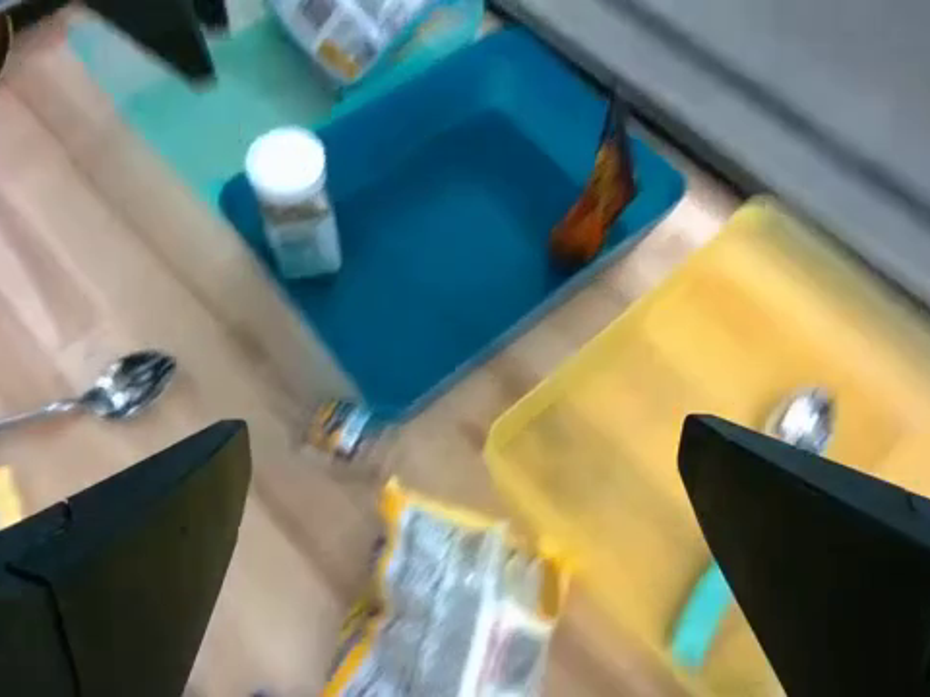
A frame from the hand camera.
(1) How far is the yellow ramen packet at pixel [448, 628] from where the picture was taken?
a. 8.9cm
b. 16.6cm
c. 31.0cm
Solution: c
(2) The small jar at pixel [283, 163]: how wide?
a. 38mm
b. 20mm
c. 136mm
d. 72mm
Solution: a
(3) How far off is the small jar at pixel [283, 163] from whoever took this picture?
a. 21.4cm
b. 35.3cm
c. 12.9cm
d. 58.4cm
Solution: b
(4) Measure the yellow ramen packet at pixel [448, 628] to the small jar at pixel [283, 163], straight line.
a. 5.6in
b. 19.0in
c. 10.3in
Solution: c
